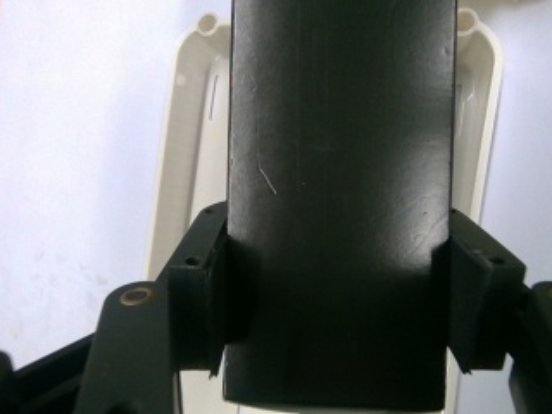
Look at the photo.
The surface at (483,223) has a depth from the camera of 0.233 m.
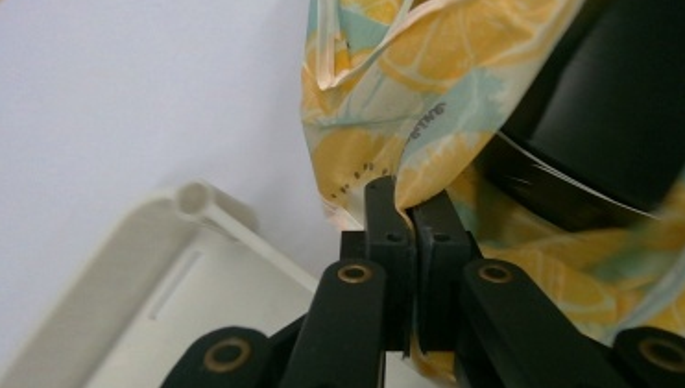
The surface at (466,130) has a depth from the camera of 0.089 m.
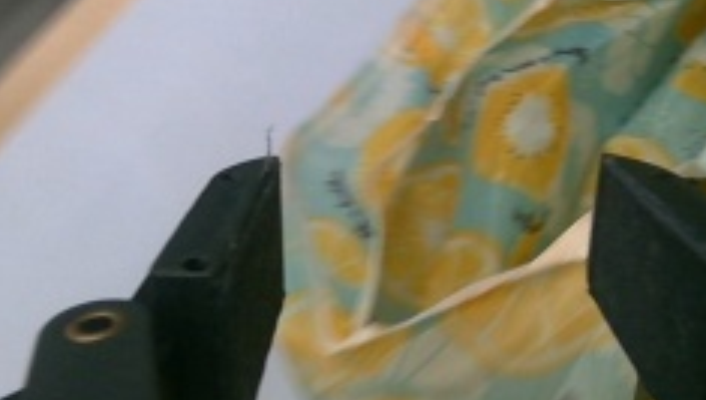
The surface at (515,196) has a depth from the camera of 0.237 m.
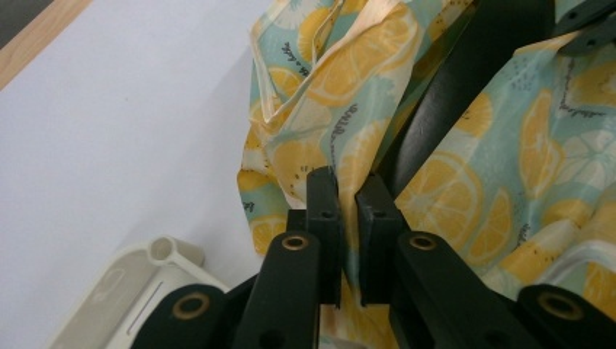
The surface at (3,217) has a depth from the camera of 0.233 m.
